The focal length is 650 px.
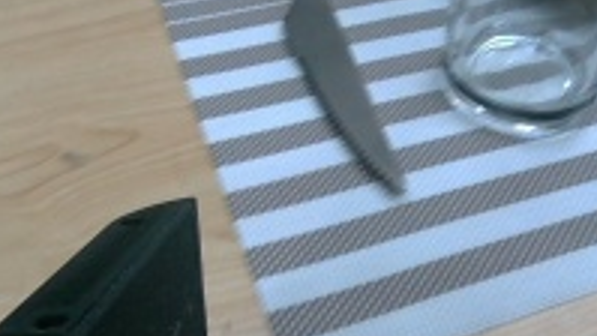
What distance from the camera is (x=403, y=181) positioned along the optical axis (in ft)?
0.673

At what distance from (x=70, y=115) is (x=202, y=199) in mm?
62

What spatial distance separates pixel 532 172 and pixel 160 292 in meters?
0.155

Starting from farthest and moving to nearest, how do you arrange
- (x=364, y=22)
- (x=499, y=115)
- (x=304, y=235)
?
(x=364, y=22) → (x=499, y=115) → (x=304, y=235)

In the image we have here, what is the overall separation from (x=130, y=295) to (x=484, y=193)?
0.149 meters

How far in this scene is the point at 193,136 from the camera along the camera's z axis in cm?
22.8

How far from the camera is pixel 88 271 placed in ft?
0.266

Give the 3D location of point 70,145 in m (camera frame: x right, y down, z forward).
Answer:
(-0.074, -0.007, 0.228)

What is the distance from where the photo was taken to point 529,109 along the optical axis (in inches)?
8.47

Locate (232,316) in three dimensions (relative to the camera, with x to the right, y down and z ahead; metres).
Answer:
(-0.018, 0.041, 0.181)

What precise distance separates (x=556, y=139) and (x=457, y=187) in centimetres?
4.3

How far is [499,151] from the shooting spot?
0.711ft

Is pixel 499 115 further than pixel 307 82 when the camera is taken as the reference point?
No

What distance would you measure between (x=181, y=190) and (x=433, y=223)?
0.080 meters

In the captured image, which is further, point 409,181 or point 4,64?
point 4,64

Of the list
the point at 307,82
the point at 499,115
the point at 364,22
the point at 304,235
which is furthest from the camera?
the point at 364,22

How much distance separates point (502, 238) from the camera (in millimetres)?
193

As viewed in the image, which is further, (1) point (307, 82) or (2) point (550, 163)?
(1) point (307, 82)

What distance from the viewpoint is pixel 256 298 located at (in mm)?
184

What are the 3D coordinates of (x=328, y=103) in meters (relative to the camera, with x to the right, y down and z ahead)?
(0.011, -0.022, 0.231)

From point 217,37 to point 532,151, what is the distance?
127 mm

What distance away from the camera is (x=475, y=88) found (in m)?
0.218

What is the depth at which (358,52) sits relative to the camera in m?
0.253
